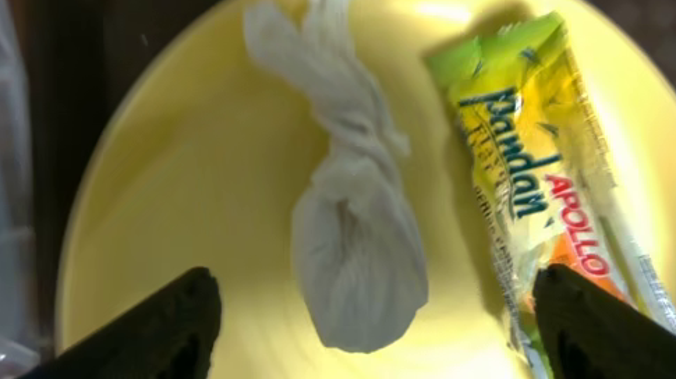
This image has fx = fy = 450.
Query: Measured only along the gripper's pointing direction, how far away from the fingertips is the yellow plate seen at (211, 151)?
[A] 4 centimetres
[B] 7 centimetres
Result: A
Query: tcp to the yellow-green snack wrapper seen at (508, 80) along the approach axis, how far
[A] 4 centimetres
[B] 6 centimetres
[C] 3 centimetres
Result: B
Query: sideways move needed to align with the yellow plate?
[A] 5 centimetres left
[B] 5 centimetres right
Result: A
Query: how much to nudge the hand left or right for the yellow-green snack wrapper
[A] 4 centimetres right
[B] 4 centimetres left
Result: A
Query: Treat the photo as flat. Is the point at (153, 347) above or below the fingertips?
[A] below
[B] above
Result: A
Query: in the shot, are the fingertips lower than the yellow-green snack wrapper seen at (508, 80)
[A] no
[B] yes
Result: B
